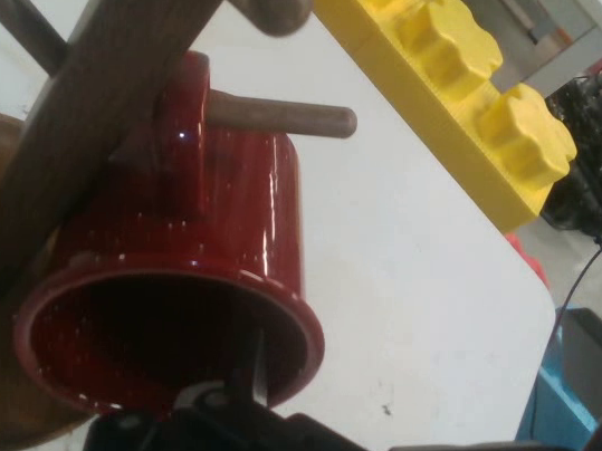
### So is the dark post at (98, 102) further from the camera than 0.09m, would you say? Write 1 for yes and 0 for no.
1

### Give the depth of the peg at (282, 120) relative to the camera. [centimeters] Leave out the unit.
19.2

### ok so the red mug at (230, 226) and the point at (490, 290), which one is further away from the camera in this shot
point at (490, 290)

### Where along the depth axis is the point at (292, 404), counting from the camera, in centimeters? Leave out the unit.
34.8

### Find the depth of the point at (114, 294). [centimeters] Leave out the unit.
27.3

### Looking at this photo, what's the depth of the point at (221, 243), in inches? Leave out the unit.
7.8

